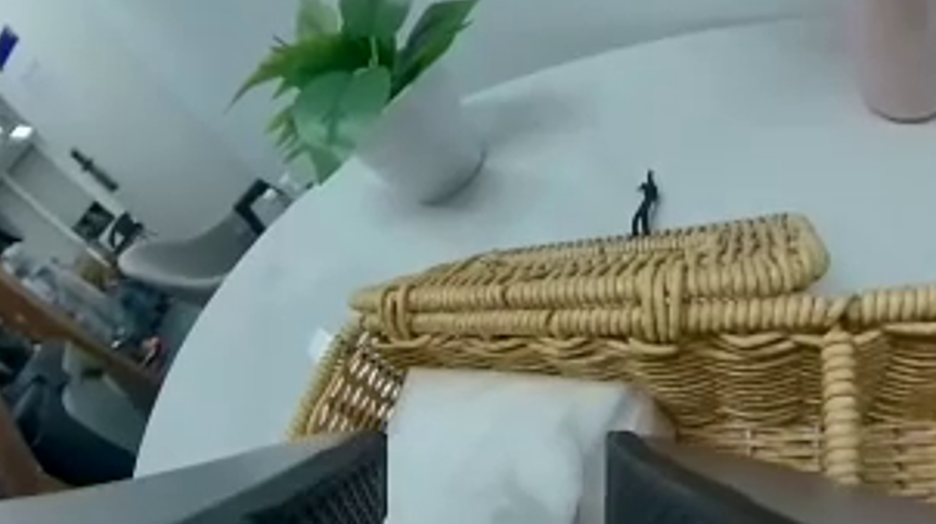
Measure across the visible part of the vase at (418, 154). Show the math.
Physical span ≈ 8.7 cm
Endpoints: (387, 186), (464, 109)
Span in the image = sqrt((464 - 387)^2 + (186 - 109)^2) = 109 px
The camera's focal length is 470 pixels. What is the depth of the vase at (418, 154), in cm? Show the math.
Depth = focal length * physical span / span in the image = 470 * 8.7 / 109 = 37.5 cm
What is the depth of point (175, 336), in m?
2.510
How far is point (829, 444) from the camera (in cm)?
8.1
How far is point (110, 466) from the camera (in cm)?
137.4
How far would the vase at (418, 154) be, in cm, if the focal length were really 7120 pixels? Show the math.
Depth = focal length * physical span / span in the image = 7120 * 8.7 / 109 = 568.3 cm
